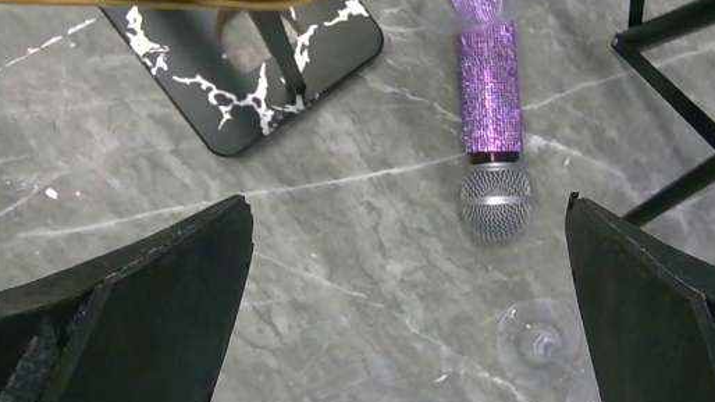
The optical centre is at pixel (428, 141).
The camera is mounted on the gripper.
in camera coordinates (x right, y up, z backward), what is the position of the purple microphone? use millimetres. -> 45, -32, -362
where's the purple glitter tube relative to the fingertips? xyz in millimetres, axes x right, y up, z backward -> 48, 59, -228
